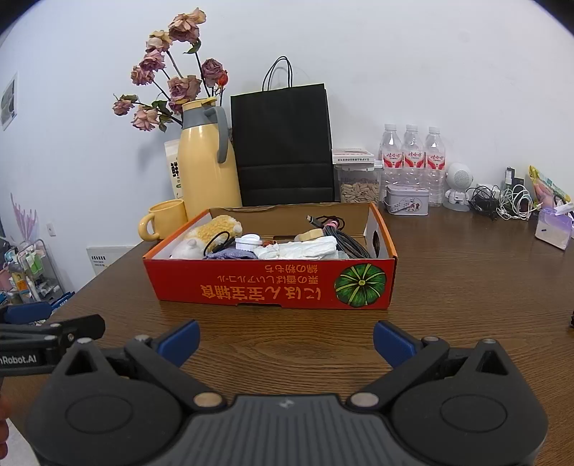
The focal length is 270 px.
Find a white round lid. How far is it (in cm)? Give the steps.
Position in the image: (248, 242)
Edges: (235, 240), (261, 244)
Apparent size = sqrt((261 - 235)**2 + (244 - 240)**2) = 26 px
Actual size ~ 3.9 cm
Distance from the camera = focal length * actual size / apparent size = 270 * 3.9 / 26 = 40.5 cm
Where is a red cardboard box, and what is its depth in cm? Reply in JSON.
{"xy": [272, 283], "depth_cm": 31.0}
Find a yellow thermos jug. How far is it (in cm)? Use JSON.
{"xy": [208, 157], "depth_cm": 53.2}
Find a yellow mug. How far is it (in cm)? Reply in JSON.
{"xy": [165, 218], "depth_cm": 58.2}
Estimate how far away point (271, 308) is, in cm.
33.1
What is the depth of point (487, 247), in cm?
42.1
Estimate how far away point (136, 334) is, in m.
0.299
